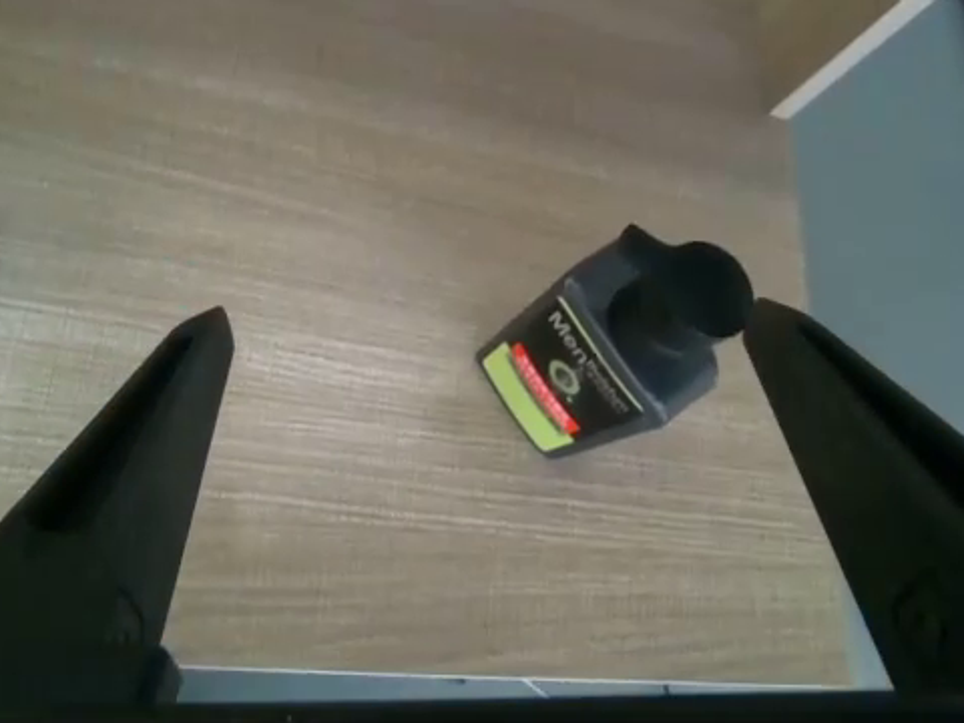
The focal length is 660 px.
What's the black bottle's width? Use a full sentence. A grasp on the black bottle requires a jaw opening of about 0.062 m.
